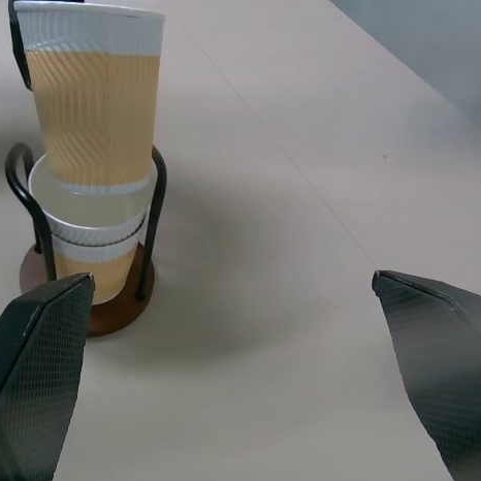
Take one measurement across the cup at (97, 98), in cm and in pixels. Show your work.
True size ≈ 5.6 cm
Endpoints: (33, 93), (155, 104)
Size in the image = √((155 − 33)² + (104 − 93)²) = 122 px
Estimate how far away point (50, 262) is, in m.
0.24
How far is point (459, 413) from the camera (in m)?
0.07
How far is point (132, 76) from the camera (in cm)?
18.2
